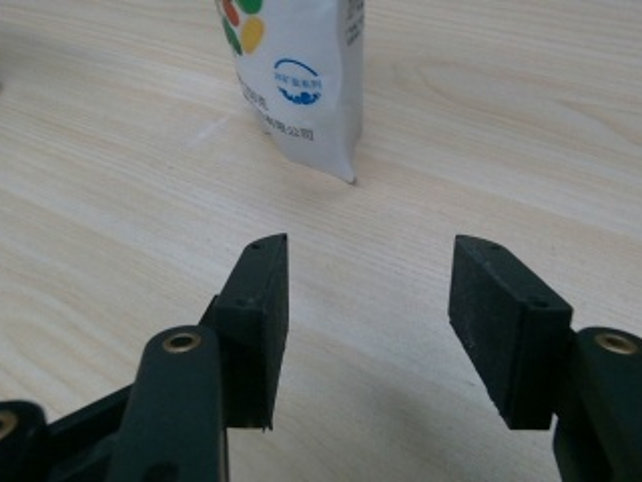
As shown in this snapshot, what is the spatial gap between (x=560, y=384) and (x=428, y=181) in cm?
11.6

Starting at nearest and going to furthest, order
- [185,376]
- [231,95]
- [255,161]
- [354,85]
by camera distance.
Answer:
[185,376] → [354,85] → [255,161] → [231,95]

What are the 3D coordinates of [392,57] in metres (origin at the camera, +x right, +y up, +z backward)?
(0.038, 0.097, -0.229)

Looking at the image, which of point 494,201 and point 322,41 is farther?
point 494,201

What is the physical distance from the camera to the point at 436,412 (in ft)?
0.412

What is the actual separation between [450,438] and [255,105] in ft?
0.458

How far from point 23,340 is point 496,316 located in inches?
5.96

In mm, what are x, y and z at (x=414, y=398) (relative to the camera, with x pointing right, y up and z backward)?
(28, -47, -129)

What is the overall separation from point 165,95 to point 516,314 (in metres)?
0.207

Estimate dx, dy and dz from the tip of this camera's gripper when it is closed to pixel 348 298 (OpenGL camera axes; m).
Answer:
(-0.002, -0.013, -0.037)

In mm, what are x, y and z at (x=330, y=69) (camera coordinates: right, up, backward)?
(3, 55, -140)

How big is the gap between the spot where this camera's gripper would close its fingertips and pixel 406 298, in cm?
4.2

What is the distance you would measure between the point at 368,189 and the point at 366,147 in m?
0.024

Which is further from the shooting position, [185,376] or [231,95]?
[231,95]

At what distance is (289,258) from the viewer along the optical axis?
16.0cm

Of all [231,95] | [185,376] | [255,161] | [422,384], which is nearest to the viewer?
[185,376]

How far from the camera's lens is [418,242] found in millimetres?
160

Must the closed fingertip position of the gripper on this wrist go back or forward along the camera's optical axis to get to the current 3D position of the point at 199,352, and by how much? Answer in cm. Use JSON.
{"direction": "back", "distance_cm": 4.6}

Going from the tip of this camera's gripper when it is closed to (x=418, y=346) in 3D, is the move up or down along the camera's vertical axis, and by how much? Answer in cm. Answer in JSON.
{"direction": "down", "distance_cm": 2.7}

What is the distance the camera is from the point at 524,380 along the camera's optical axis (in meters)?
0.072

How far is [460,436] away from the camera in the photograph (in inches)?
4.78

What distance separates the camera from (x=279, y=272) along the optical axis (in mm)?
88

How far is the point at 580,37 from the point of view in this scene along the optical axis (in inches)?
9.03

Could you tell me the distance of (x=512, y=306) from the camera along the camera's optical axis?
0.072m

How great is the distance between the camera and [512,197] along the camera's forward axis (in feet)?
0.555

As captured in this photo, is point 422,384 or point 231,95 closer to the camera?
point 422,384

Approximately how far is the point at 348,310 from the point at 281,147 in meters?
0.078
